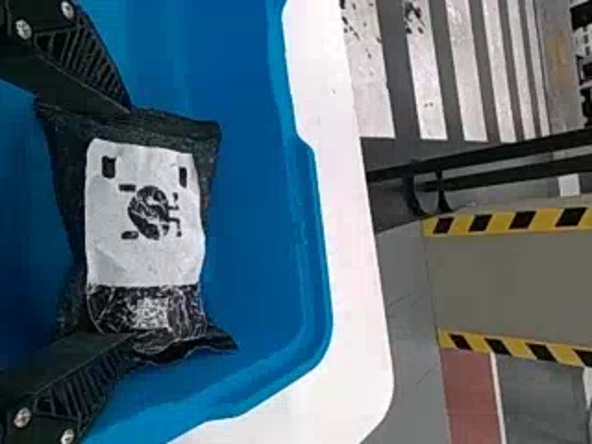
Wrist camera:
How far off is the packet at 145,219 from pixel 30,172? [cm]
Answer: 6 cm
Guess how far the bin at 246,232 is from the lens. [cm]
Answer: 23 cm
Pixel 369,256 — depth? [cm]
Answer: 40 cm
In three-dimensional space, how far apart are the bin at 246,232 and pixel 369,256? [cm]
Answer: 20 cm
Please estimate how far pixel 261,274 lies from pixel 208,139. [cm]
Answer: 8 cm
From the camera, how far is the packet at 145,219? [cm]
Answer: 18 cm
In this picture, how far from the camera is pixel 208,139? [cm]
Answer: 21 cm
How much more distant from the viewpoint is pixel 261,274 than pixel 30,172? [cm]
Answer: 5 cm
